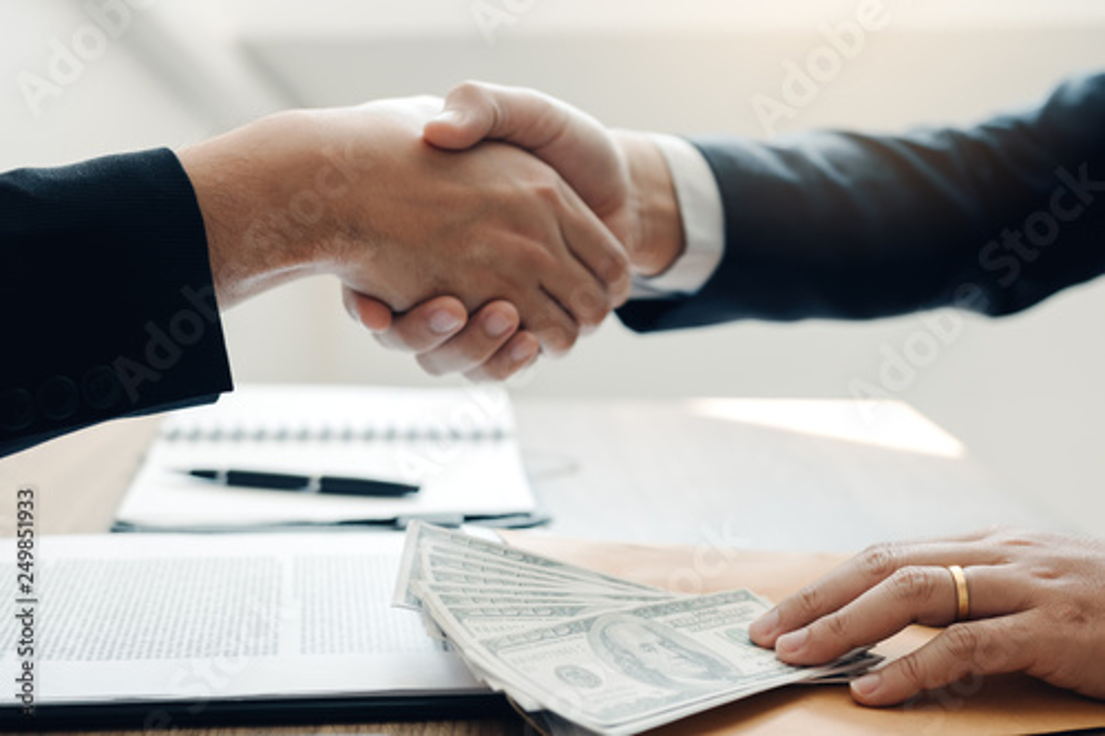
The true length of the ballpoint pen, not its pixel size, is 5 in.
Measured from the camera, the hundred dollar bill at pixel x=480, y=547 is 27 in away.
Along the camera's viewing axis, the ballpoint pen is 32 in out.
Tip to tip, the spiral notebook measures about 8 in.
